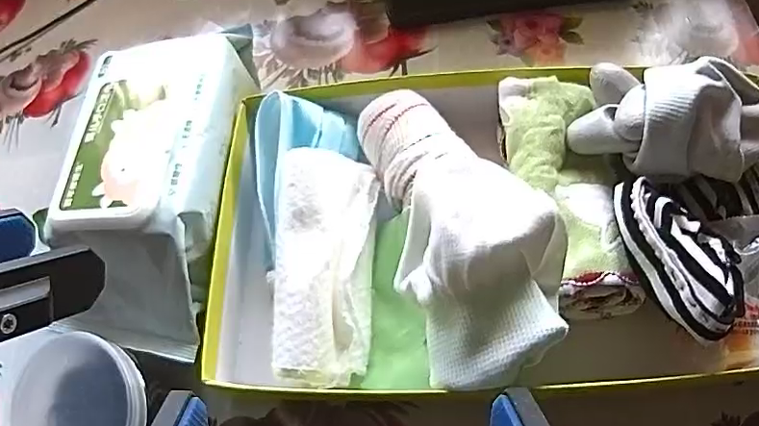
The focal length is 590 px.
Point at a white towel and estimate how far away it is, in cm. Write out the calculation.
Location: (318, 279)
Edges: (316, 386), (333, 150)
Size in the image = sqrt((333 - 316)**2 + (386 - 150)**2) = 237 px
Real size ~ 10.4 cm
Distance from the camera = focal length * real size / size in the image = 590 * 10.4 / 237 = 25.9 cm
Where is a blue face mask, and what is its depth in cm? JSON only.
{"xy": [273, 133], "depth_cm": 27.9}
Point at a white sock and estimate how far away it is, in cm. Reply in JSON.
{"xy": [480, 249], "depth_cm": 20.0}
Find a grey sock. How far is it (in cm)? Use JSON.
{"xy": [673, 119], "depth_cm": 22.0}
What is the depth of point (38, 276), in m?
0.136
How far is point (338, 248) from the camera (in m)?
0.253
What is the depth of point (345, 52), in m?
0.348
